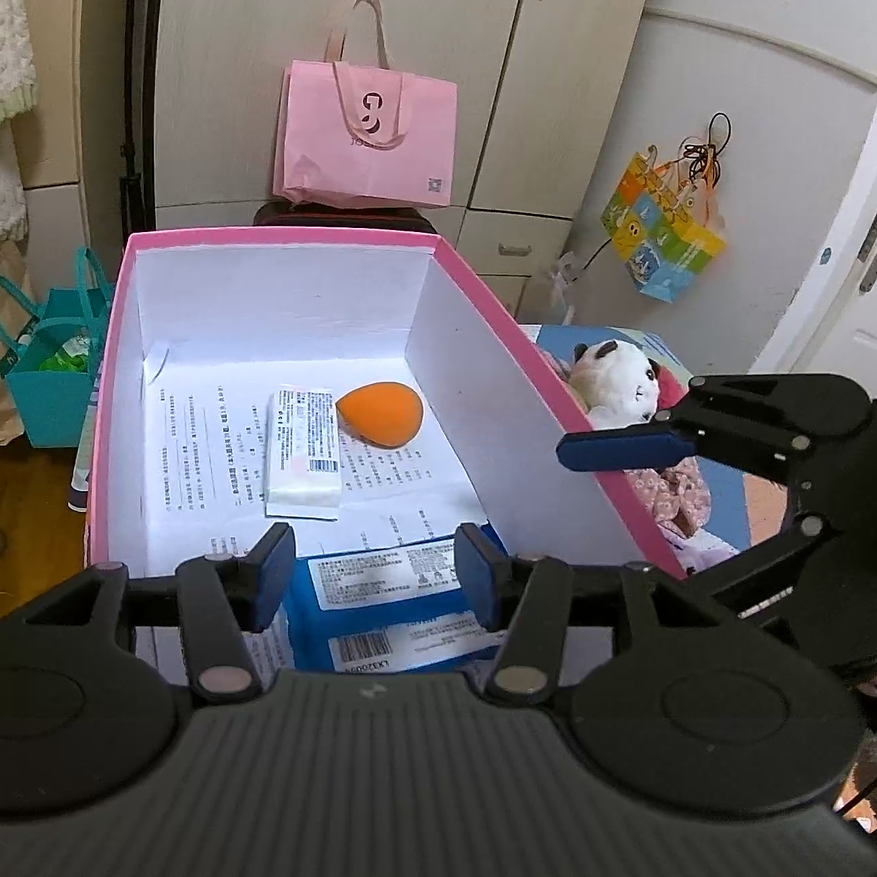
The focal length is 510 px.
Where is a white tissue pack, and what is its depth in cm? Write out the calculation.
Position in the image: (302, 459)
Edges: (266, 451), (339, 454)
Apparent size = sqrt((339 - 266)**2 + (454 - 451)**2) = 73 px
True size ~ 4.2 cm
Distance = focal length * true size / apparent size = 510 * 4.2 / 73 = 29.3 cm
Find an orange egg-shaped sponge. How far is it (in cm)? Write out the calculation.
Position in the image: (381, 421)
Edges: (360, 387), (411, 438)
Apparent size = sqrt((411 - 360)**2 + (438 - 387)**2) = 72 px
True size ~ 4.7 cm
Distance = focal length * true size / apparent size = 510 * 4.7 / 72 = 33.3 cm
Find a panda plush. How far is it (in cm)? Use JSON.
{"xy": [614, 384], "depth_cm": 34.5}
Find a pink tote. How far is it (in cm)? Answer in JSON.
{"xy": [364, 135], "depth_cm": 79.9}
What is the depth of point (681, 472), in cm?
33.7
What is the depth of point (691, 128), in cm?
78.9
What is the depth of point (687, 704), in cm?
4.7
